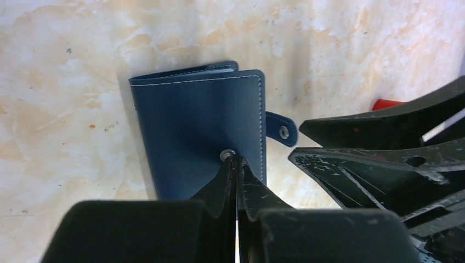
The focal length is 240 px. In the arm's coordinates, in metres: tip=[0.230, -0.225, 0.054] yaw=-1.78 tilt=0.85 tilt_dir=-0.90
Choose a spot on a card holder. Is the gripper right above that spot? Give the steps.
Card holder: pixel (204, 117)
Going straight down, the gripper lands at: (204, 146)
Gap right in the image ~ -0.012 m
Gap up in the image ~ 0.027 m
Image right, in the arm's axes = (cos(yaw), sin(yaw)) = (cos(-1.78), sin(-1.78)) = (-0.208, -0.978)
Image up, in the arm's axes = (-sin(yaw), cos(yaw)) = (0.978, -0.208)
Move = gap right * image right + gap up * image up = -0.012 * (-0.208, -0.978) + 0.027 * (0.978, -0.208) = (0.029, 0.006) m
Goal = tip + move = (0.230, -0.225) + (0.029, 0.006) = (0.259, -0.219) m
Length of the move = sqrt(0.029**2 + 0.006**2) = 0.030 m
Lined up (within 0.02 m)? 0.030 >= 0.02, so no
